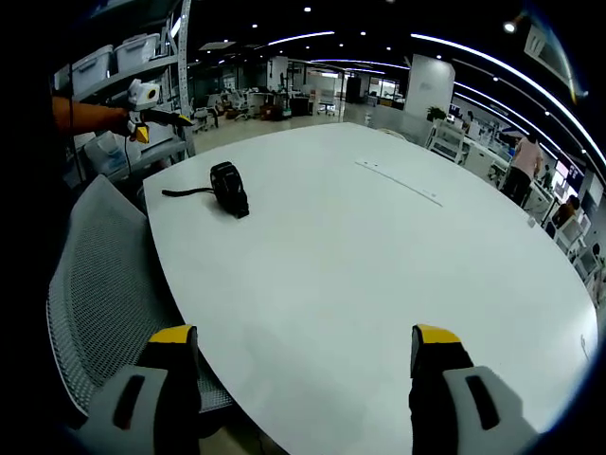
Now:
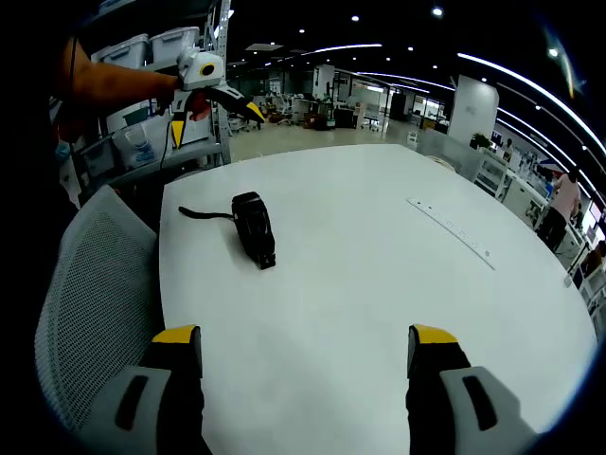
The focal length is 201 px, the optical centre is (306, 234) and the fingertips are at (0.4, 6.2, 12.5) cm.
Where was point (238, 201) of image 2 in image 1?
[215, 168]
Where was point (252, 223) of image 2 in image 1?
[228, 182]
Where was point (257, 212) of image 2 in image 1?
[231, 173]
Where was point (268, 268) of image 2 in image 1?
[245, 216]
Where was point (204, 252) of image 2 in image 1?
[191, 217]
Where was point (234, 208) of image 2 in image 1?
[212, 174]
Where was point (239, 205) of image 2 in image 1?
[216, 170]
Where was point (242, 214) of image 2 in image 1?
[220, 176]
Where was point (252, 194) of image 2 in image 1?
[226, 163]
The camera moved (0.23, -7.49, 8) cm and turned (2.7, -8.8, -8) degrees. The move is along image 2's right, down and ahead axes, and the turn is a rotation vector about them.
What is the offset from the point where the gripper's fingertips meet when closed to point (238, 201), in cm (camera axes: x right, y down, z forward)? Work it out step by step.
In image 1: (215, 168)
Lens distortion: too large to triangulate
Estimated depth: about 28.1 cm
Right of the camera: about -10.0 cm
Down from the camera: about -4.9 cm
From the fingertips = (right, down, depth) - fingertips = (-10.0, -4.9, 28.1) - (0.4, 6.2, 12.5) = (-10.4, -11.1, 15.6) cm
Is that point where the fingertips would close? no
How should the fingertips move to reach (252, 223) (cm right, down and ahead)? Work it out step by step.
In image 1: (228, 182)
Lens distortion: too large to triangulate
Estimated depth: about 27.2 cm
Right of the camera: about -7.5 cm
Down from the camera: about -1.6 cm
From the fingertips = (right, down, depth) - fingertips = (-7.5, -1.6, 27.2) - (0.4, 6.2, 12.5) = (-7.9, -7.8, 14.7) cm
Is that point where the fingertips would close? no
